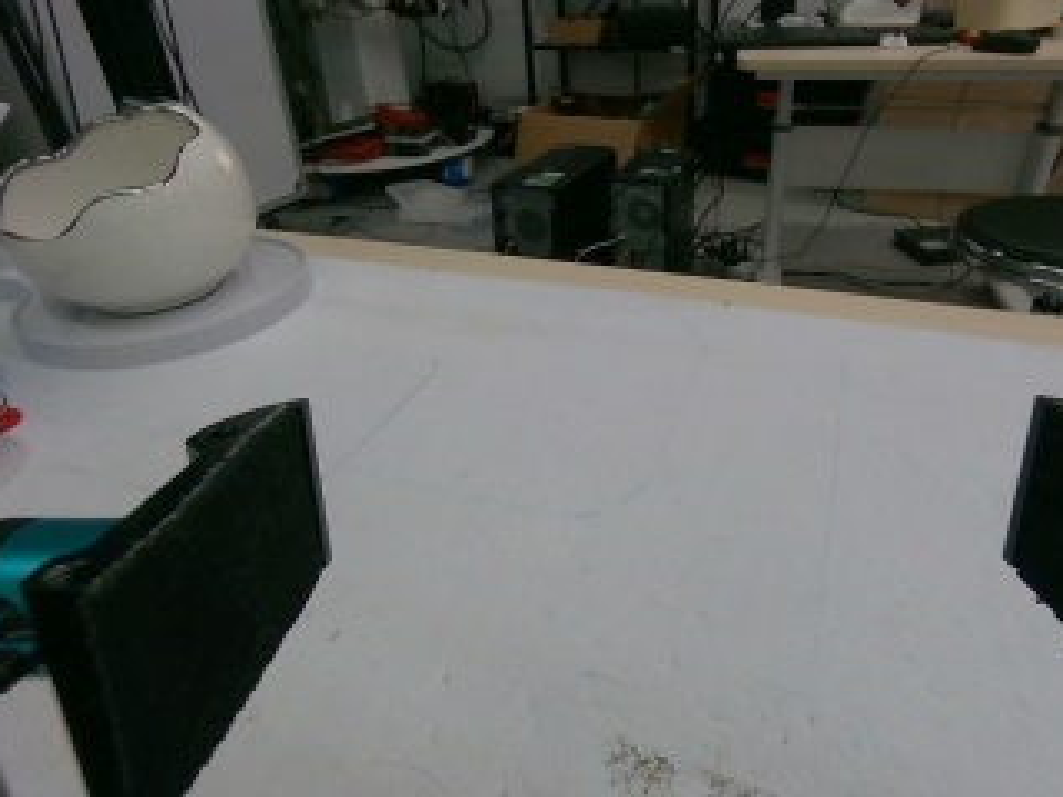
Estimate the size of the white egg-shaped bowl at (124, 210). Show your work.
Physical span ≈ 12.3 cm
Edges: (28, 276), (236, 158)
Apparent span = sqrt((236 - 28)^2 + (276 - 158)^2) = 239 px
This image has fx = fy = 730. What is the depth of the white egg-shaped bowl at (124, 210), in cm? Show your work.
Depth = focal length * physical span / apparent span = 730 * 12.3 / 239 = 37.6 cm
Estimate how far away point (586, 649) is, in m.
0.226
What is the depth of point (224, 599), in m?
0.069
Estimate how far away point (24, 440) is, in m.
0.336
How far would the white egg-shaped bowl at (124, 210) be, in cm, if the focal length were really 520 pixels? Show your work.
Depth = focal length * physical span / apparent span = 520 * 12.3 / 239 = 26.8 cm
